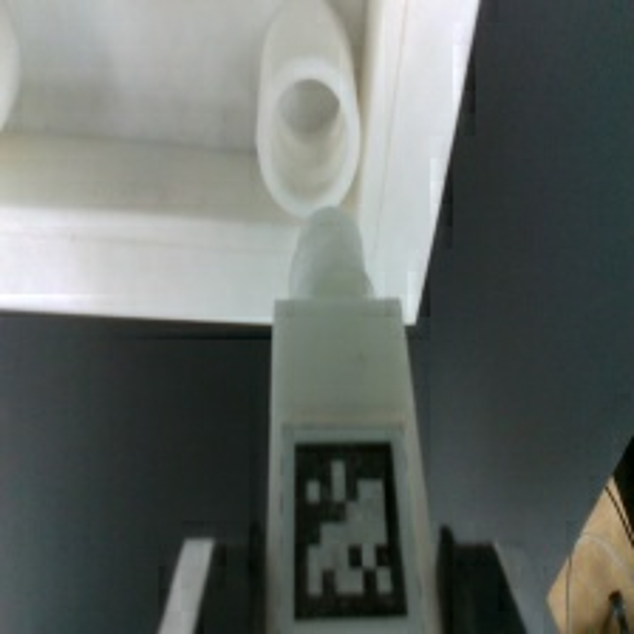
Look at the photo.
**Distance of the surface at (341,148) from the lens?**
About 14.9 cm.

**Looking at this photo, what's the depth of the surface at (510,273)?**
It's 20.7 cm away.

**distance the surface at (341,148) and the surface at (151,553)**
About 21.5 cm apart.

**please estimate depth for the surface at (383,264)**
16.4 cm.

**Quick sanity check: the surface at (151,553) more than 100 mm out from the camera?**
Yes

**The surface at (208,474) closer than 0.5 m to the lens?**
Yes

